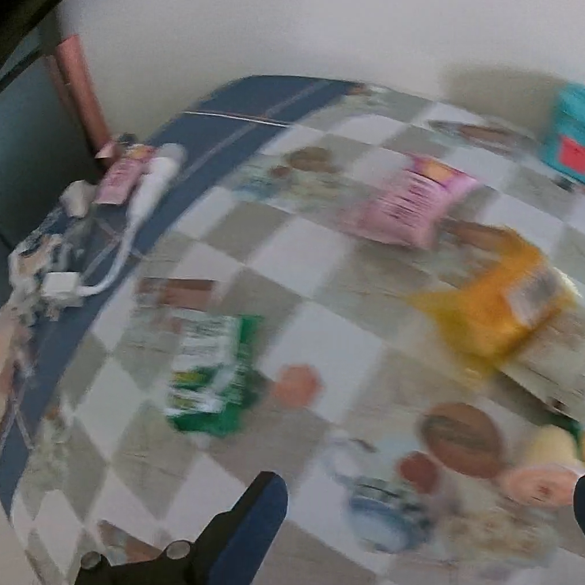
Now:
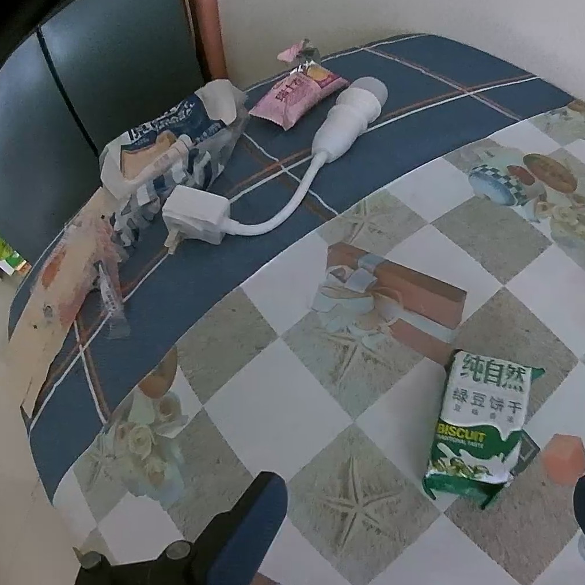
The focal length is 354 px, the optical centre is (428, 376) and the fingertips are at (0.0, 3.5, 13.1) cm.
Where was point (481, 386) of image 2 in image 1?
[199, 340]
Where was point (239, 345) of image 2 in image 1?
[90, 368]
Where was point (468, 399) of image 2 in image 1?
[187, 352]
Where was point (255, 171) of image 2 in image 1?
[102, 244]
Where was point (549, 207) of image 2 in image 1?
[297, 187]
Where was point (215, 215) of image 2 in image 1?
[70, 286]
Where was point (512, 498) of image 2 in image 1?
[250, 427]
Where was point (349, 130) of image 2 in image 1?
[152, 193]
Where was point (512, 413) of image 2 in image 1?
[217, 353]
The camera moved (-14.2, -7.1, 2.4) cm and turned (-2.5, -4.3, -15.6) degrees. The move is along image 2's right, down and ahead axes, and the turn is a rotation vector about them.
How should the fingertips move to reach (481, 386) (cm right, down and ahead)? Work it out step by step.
Match in image 1: (199, 340)
Lens distortion: too large to triangulate
Estimated depth ≈ 17.0 cm
Right of the camera = (x - centre x) × depth / focal length = (481 - 428) × 17.0 / 354 = 2.5 cm
Down from the camera = (y - centre y) × depth / focal length = (386 - 376) × 17.0 / 354 = 0.5 cm
From the fingertips = (right, down, depth) - fingertips = (2.5, 0.5, 17.0) - (0.0, 3.5, 13.1) = (2.5, -3.0, 3.9) cm
Is that point where the fingertips would close? no
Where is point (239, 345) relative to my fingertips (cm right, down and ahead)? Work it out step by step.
Match in image 1: (90, 368)
Lens distortion: too large to triangulate
Estimated depth ≈ 18.7 cm
Right of the camera ≈ -11.1 cm
Down from the camera ≈ -1.8 cm
From the fingertips = (right, down, depth) - fingertips = (-11.1, -1.8, 18.7) - (0.0, 3.5, 13.1) = (-11.1, -5.3, 5.6) cm
Is that point where the fingertips would close? no
